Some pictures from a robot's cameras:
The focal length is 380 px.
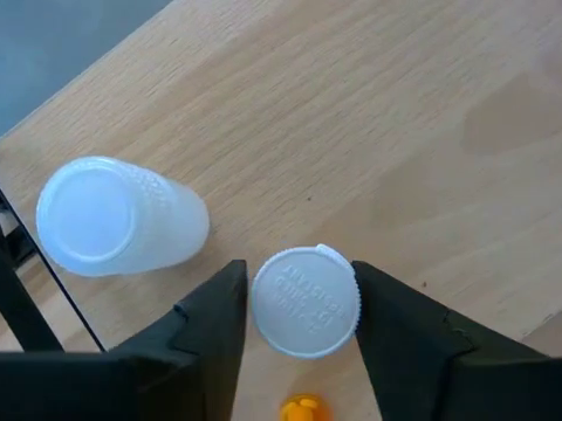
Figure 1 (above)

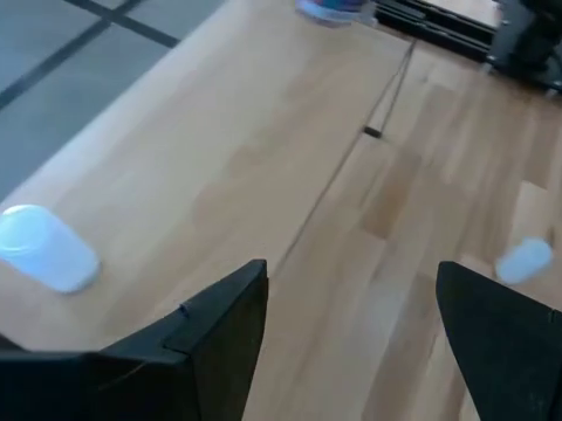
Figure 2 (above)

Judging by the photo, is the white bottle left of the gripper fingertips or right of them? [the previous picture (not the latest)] left
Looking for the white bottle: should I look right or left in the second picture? left
